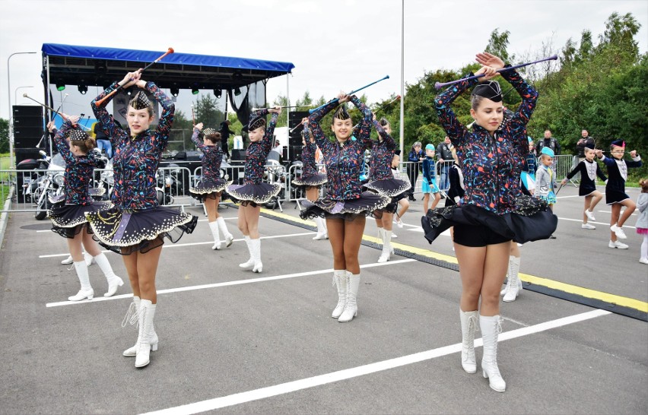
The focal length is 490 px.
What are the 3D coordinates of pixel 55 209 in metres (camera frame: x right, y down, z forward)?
(-3.30, 0.02, 6.04)

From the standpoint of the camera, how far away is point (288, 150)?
1705cm

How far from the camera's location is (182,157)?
58.1 ft

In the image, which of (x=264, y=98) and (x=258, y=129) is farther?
(x=264, y=98)

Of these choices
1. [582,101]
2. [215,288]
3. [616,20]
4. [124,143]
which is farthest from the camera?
[616,20]

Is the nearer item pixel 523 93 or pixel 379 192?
pixel 523 93

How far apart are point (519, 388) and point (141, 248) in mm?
3193

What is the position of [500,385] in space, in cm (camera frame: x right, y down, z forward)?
(129, 131, 360)

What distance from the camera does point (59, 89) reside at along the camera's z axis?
16.5 metres

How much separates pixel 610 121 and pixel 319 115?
22.8 metres

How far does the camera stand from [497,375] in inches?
144

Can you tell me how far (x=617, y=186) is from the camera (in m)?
8.70

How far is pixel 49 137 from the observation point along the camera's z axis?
14664 millimetres

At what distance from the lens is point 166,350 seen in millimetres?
4438

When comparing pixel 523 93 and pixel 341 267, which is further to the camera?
pixel 341 267

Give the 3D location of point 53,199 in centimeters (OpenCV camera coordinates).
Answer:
(-363, -11, 660)

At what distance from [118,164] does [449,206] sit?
2.88 meters

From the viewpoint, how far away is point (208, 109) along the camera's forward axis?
1956 cm

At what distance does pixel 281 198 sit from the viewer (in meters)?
15.3

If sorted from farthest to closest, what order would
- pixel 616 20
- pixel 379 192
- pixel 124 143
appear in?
pixel 616 20, pixel 379 192, pixel 124 143

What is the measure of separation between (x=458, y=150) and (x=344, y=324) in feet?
7.15

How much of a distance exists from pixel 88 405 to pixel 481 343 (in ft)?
10.8

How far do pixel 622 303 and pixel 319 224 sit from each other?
563cm
